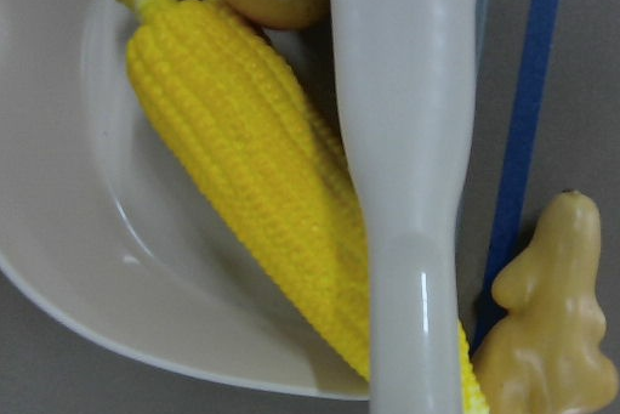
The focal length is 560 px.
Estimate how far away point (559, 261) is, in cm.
19.6
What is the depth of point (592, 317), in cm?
19.5
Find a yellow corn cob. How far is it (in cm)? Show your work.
Pixel: (223, 100)
Edges: (206, 196), (317, 114)
Span in pixels = sqrt((317 - 206)^2 + (196 - 114)^2) = 138 px
Real span ≈ 4.5 cm
Depth = focal length * real span / span in pixels = 560 * 4.5 / 138 = 18.3 cm
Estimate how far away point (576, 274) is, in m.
0.20
